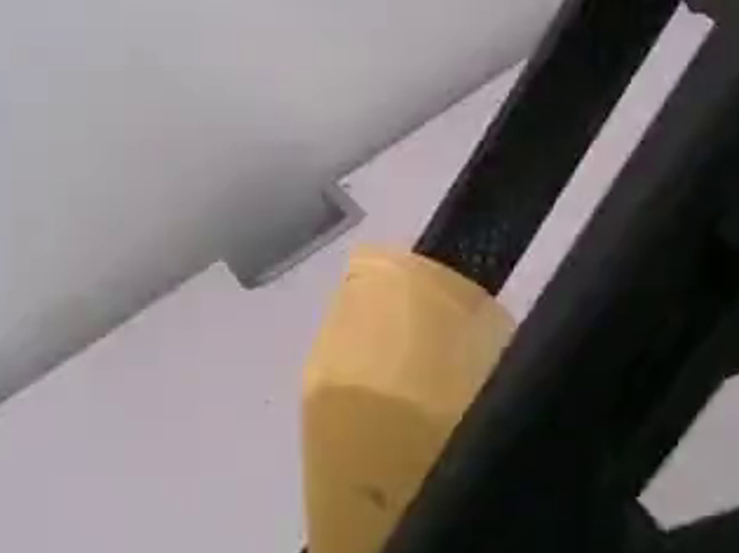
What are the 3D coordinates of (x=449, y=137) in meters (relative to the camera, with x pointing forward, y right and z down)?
(0.461, 0.041, -0.071)

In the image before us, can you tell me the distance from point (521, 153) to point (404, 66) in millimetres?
388

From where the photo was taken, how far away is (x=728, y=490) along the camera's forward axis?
0.313m

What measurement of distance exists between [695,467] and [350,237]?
0.192 meters

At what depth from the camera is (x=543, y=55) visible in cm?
9.2

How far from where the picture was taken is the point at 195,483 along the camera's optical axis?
0.381m

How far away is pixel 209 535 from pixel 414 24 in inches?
10.06

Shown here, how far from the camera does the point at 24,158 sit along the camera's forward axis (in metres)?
0.399

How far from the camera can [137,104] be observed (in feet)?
1.341

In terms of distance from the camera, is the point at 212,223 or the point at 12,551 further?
the point at 212,223

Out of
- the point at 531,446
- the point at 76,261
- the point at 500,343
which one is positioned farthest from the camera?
the point at 76,261

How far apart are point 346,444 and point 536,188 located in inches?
1.50

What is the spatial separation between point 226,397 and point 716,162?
14.47 inches

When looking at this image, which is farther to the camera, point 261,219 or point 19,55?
point 261,219

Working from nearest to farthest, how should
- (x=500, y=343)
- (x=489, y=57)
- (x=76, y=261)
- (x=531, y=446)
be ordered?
1. (x=531, y=446)
2. (x=500, y=343)
3. (x=76, y=261)
4. (x=489, y=57)

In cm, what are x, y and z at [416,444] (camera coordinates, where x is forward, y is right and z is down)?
(6.6, 0.3, 1.2)

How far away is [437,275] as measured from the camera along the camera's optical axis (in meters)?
0.080

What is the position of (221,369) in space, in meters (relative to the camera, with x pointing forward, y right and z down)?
(0.412, -0.063, 0.040)

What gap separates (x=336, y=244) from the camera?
43.8cm

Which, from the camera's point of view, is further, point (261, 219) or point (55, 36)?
point (261, 219)

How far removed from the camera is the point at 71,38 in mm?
377

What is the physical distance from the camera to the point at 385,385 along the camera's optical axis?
0.219 ft

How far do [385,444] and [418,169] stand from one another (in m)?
0.393
